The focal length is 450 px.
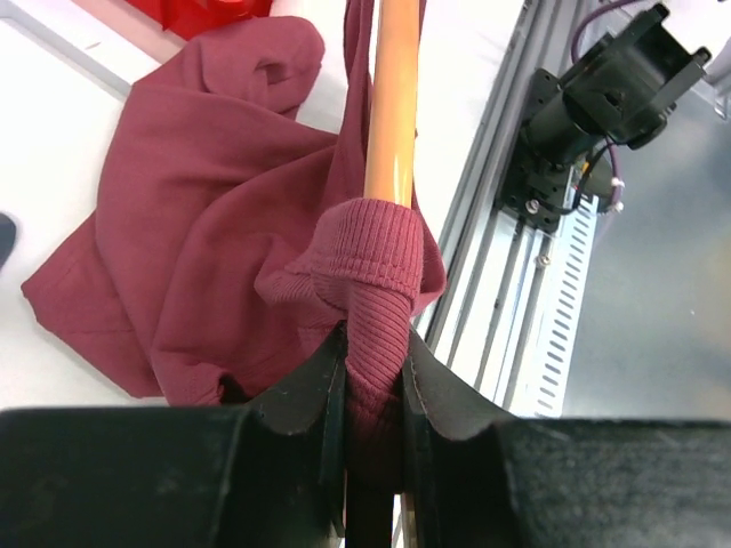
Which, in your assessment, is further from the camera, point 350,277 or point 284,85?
point 284,85

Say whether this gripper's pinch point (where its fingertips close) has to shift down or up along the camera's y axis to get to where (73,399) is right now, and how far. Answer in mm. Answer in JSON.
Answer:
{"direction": "down", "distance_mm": 55}

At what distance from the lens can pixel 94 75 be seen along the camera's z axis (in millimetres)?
323

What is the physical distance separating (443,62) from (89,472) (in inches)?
19.72

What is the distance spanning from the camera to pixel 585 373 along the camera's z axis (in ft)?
1.330

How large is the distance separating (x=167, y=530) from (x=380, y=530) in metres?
0.080

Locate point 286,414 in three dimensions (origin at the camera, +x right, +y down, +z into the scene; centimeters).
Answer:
(-1.4, 2.4, 7.5)

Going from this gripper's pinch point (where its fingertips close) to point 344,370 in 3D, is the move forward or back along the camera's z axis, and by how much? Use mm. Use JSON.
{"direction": "back", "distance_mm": 48}

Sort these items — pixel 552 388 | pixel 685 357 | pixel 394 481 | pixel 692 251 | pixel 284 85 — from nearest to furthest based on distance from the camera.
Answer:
pixel 394 481
pixel 284 85
pixel 552 388
pixel 685 357
pixel 692 251

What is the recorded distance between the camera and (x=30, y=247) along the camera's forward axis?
27.9 centimetres

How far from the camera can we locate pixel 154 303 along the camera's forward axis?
269 millimetres

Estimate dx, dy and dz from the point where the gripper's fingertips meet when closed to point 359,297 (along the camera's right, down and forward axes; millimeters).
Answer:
(-4, -14, -47)

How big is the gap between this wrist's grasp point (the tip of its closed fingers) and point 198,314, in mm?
166

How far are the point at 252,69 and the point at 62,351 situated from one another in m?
0.227

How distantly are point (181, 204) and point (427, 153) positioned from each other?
9.00 inches

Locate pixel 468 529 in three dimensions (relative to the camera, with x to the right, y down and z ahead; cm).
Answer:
(1.0, 2.6, 4.5)

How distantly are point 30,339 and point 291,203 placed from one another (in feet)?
0.600

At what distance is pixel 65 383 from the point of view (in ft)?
0.870

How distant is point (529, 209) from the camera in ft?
1.411

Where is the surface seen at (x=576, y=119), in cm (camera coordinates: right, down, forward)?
(18.4, -14.0, 39.8)

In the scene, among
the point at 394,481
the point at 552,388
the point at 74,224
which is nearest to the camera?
the point at 394,481

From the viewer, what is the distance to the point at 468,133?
1.464 feet

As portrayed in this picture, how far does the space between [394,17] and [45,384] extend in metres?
0.278

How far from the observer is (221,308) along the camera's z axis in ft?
0.906

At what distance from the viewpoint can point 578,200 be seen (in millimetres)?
453

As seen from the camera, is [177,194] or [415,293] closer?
[415,293]

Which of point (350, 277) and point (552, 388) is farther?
point (552, 388)
